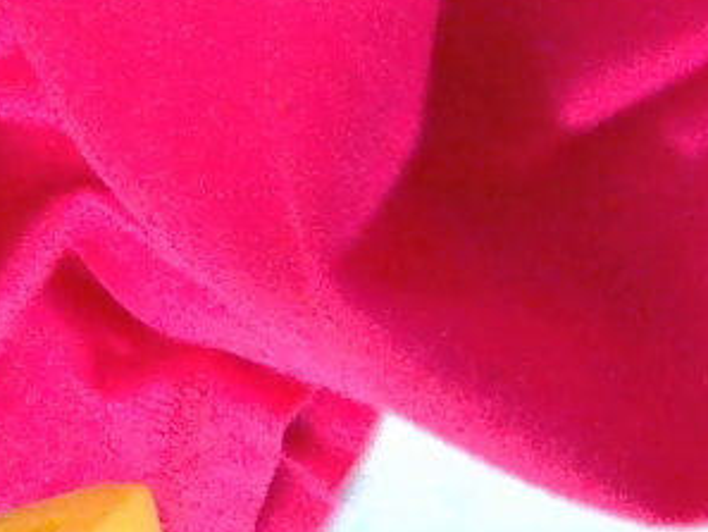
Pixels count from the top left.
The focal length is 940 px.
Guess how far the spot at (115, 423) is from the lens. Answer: 7.6in
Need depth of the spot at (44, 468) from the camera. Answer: 7.9in
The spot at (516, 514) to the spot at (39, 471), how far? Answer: 3.8in
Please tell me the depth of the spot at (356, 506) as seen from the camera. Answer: 7.8in
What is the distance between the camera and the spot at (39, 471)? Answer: 7.9in
